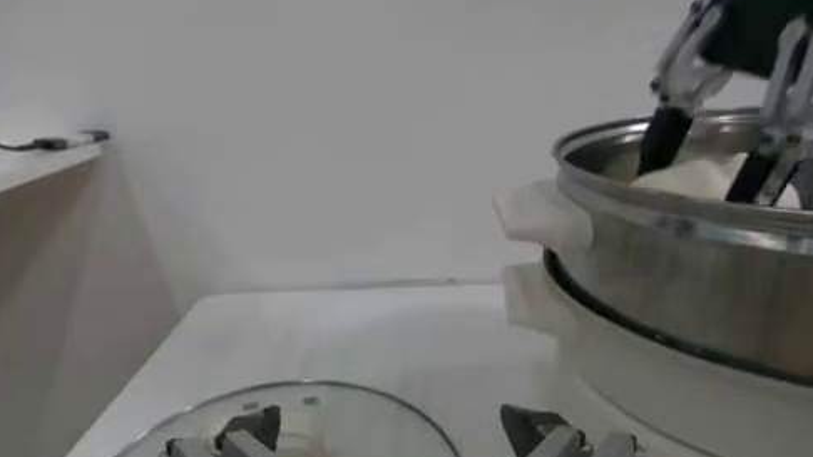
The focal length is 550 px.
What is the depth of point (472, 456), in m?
0.414
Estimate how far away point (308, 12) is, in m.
0.593
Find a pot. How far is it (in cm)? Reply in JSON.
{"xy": [750, 283], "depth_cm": 22.4}
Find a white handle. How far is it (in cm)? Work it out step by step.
Position in the image: (542, 218)
Edge pixels: (506, 234), (580, 209)
Size in pixels = √((580 - 506)² + (234 - 209)²) = 78 px
True size ≈ 4.2 cm
Distance from the camera = focal length × true size / size in pixels = 550 × 4.2 / 78 = 29.6 cm
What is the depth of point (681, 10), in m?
0.551
